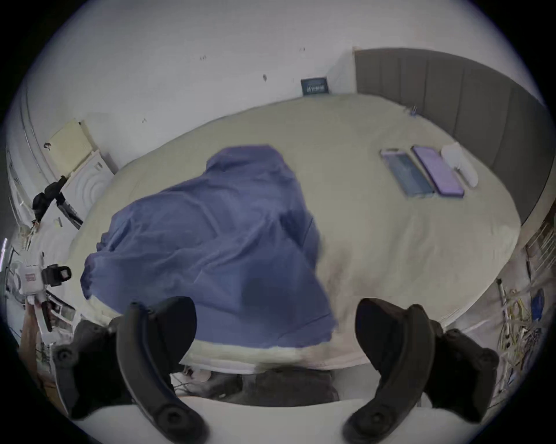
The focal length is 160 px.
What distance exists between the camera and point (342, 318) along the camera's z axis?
154 mm

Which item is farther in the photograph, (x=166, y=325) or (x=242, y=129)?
(x=242, y=129)

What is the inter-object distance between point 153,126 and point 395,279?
5.092 ft

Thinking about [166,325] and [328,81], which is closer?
[166,325]

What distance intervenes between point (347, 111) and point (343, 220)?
0.52 meters

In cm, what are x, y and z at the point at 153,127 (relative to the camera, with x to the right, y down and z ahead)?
(-96.6, -74.0, 88.9)

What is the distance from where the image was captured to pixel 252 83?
31.21 inches

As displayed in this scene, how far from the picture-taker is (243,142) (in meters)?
0.48

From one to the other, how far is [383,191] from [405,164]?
116mm

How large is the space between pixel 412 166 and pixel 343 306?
31.8 cm

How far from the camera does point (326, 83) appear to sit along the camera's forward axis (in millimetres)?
793

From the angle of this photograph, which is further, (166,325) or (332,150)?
(332,150)

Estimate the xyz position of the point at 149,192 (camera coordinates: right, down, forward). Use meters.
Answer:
(-0.432, -0.100, 0.441)

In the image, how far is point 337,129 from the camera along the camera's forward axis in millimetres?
405

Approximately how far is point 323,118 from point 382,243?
0.48 metres

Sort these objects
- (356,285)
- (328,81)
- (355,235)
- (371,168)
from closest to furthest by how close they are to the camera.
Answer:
1. (356,285)
2. (355,235)
3. (371,168)
4. (328,81)

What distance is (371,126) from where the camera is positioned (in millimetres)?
382

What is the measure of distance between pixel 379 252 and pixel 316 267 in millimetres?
89

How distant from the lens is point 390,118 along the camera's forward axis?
390 mm

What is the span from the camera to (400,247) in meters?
0.19

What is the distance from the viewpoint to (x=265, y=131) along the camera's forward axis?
19.68 inches

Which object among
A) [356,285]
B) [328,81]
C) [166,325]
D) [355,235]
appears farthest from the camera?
[328,81]

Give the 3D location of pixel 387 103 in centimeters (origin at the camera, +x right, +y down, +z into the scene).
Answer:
(46.5, -50.5, 47.1)
